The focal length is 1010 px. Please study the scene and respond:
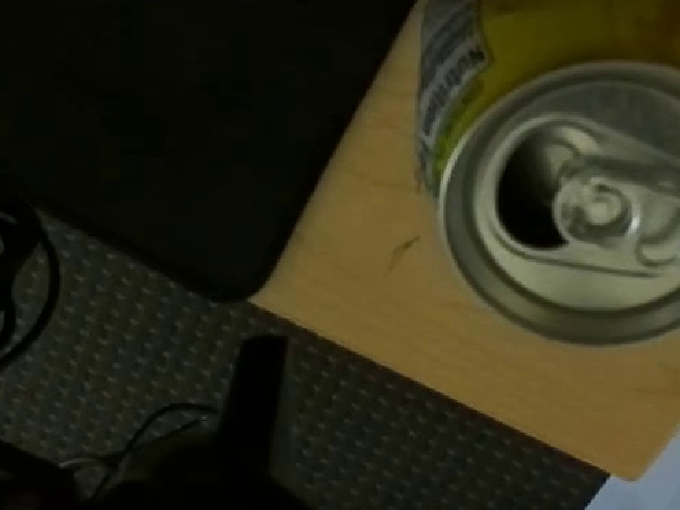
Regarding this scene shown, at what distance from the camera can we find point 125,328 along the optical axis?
4.224 ft

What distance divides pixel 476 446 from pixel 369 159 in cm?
105.8

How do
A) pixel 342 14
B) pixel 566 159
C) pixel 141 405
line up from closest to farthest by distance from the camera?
pixel 566 159
pixel 342 14
pixel 141 405

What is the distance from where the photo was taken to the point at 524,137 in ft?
0.540

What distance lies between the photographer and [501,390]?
1.086 ft

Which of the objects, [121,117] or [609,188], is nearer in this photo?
[609,188]

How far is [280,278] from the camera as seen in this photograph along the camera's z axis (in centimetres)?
32.5

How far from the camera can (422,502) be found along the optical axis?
1.364 m

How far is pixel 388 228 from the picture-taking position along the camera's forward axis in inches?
12.24

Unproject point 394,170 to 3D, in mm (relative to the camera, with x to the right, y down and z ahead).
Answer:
(16, -25, 301)

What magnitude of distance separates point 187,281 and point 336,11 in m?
0.103

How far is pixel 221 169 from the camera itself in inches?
12.14

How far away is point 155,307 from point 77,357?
13.7 centimetres

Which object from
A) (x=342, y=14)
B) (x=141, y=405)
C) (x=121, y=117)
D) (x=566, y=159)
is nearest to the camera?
(x=566, y=159)

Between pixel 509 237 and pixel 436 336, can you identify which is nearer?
pixel 509 237

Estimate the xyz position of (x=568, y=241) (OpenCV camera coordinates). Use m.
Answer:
(0.039, -0.002, 0.172)

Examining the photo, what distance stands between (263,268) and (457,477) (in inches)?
42.20

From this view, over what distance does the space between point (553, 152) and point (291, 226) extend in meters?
0.157

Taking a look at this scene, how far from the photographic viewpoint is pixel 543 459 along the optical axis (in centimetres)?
130.4

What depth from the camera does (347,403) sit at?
130.4cm

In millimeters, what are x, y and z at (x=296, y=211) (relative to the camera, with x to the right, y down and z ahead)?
(-13, -13, 311)

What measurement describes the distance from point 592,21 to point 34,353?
4.087 feet

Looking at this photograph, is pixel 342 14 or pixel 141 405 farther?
pixel 141 405
